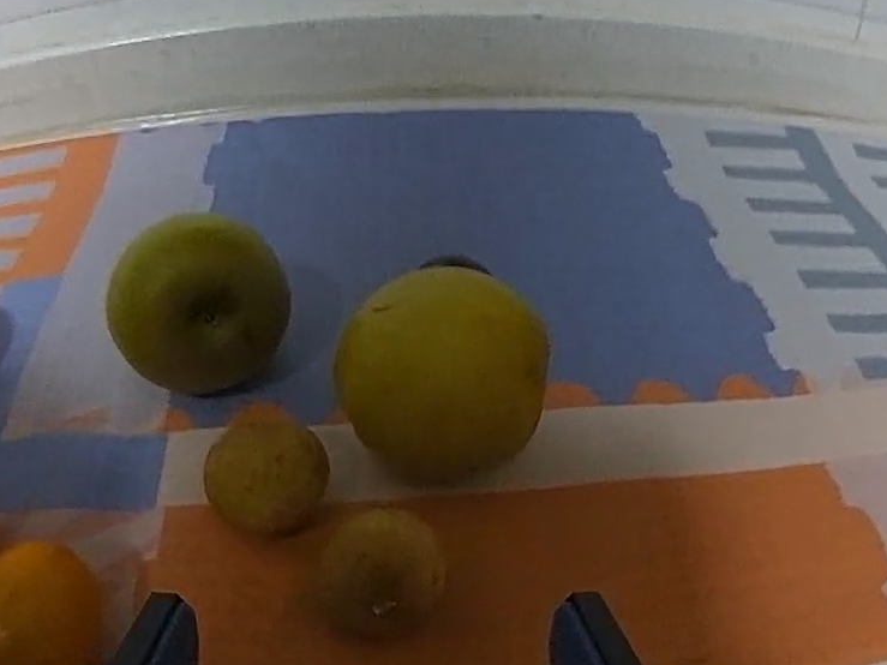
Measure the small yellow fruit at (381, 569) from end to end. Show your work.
True size ≈ 2.6 cm
Endpoints: (362, 636), (399, 511)
Apparent size = √((399 − 362)² + (636 − 511)²) = 130 px
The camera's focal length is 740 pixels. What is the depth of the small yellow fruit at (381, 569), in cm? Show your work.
Depth = focal length × true size / apparent size = 740 × 2.6 / 130 = 14.8 cm
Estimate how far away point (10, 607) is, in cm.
13.1
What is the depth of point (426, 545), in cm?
14.4
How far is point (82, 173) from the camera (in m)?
0.294
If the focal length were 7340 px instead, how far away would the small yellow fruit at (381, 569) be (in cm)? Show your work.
Depth = focal length × true size / apparent size = 7340 × 2.6 / 130 = 146.8 cm
